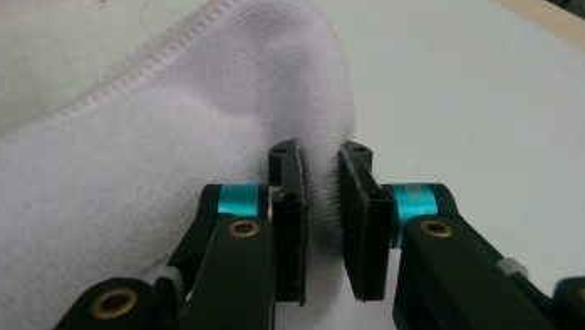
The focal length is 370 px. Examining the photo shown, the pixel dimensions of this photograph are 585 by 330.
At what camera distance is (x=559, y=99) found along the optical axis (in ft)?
0.711

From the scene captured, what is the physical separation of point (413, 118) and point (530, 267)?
0.091m

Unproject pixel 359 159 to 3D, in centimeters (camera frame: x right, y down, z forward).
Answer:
(1.7, -0.1, 9.3)

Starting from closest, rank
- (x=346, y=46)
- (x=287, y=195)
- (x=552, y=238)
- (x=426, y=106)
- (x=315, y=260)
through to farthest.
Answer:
(x=287, y=195) → (x=315, y=260) → (x=552, y=238) → (x=426, y=106) → (x=346, y=46)

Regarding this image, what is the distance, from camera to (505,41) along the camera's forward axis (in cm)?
24.9

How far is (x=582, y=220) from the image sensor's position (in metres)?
0.172

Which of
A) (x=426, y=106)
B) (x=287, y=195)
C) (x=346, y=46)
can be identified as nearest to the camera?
(x=287, y=195)

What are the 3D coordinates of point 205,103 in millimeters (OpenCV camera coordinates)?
(-26, -18, 106)

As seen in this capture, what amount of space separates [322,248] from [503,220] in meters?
0.115

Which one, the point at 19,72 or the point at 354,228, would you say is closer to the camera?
the point at 354,228

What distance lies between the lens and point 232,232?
0.221 feet

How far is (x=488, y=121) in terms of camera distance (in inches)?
8.12

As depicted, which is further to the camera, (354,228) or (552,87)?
(552,87)

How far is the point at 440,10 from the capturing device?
26.8cm

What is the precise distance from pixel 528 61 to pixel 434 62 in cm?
6.1

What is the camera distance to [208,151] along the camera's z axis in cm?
10.4

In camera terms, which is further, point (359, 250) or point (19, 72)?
point (19, 72)

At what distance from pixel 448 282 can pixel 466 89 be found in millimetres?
193

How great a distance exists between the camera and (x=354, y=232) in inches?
3.38

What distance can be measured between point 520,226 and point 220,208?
15.1 centimetres

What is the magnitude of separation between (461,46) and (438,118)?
72 mm

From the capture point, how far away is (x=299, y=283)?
0.079m

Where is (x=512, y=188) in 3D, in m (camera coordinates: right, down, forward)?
(0.107, 0.011, 0.181)
